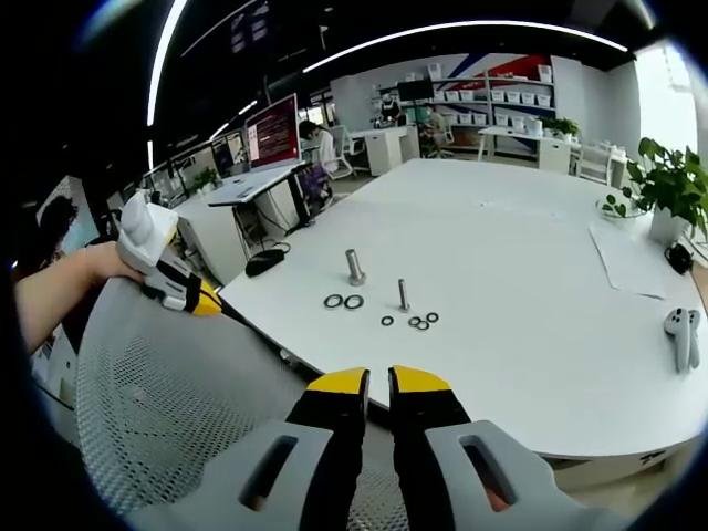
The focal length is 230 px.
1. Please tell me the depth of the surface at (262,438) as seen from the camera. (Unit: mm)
51 mm or so.
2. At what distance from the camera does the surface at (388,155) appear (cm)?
The camera is 350.1 cm from the surface at (388,155).
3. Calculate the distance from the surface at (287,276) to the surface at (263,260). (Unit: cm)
It comes to 8.9 cm.
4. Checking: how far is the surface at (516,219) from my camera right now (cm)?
51.7 cm, roughly.
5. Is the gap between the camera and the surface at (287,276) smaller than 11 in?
no
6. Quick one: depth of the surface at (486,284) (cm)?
36.6 cm or so.
